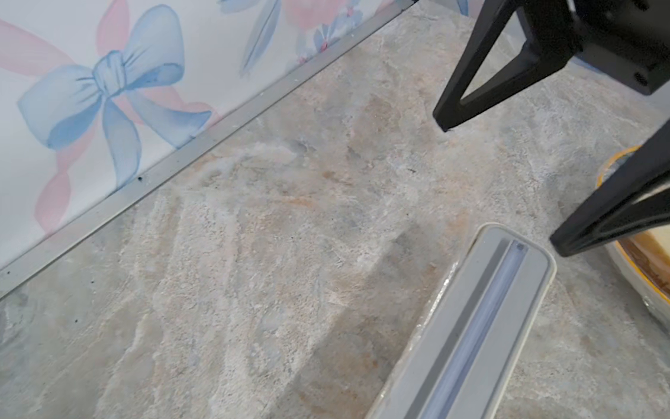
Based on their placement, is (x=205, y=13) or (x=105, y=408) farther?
(x=205, y=13)

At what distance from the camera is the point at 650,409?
27.9 cm

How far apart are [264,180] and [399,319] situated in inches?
6.50

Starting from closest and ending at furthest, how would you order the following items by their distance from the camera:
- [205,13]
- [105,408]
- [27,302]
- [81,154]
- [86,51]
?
[105,408]
[27,302]
[86,51]
[81,154]
[205,13]

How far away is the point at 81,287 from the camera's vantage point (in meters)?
0.272

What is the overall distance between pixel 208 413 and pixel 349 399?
9.1cm

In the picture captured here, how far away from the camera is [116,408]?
226mm

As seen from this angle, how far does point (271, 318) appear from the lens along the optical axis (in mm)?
279

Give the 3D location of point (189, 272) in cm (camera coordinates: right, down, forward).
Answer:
(-11.1, 4.6, 29.2)

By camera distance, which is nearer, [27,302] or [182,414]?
[182,414]

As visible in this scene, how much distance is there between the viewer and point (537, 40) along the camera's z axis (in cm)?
22.5

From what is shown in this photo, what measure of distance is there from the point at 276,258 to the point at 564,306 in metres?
0.231

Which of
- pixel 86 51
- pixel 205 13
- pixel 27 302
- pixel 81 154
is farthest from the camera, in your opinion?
pixel 205 13

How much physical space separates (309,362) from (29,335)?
0.619 ft

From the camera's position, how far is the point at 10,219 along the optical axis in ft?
0.925

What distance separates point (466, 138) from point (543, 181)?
8.5 centimetres

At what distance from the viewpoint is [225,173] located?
36.1 cm

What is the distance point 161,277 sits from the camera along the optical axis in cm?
28.6

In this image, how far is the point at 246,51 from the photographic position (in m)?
0.426

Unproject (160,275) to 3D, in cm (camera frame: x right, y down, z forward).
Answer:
(-13.2, 4.7, 28.7)

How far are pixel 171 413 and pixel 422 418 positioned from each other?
0.150 meters

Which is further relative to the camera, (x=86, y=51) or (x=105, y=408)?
(x=86, y=51)

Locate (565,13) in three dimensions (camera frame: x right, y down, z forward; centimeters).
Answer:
(11.5, -9.1, 22.2)
